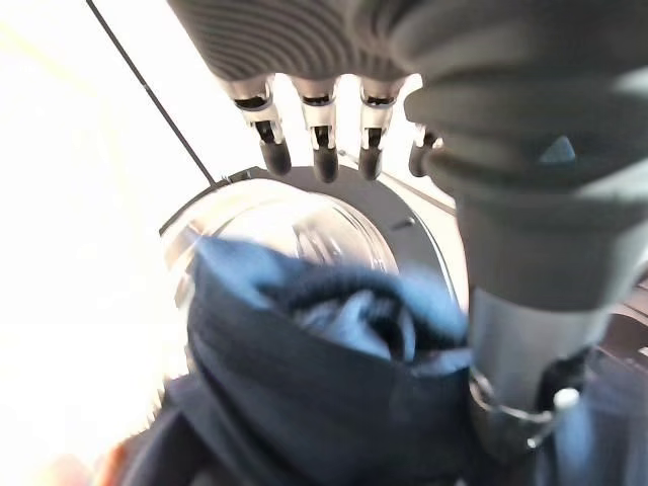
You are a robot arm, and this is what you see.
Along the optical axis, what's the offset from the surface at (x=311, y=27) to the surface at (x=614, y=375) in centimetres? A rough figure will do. Around 5 cm deeper.
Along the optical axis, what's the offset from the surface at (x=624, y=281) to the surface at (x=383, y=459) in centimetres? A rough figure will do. Around 4 cm deeper.
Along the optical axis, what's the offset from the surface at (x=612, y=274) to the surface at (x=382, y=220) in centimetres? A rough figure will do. Around 31 cm deeper.
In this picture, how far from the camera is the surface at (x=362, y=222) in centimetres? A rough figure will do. 38 cm or so.
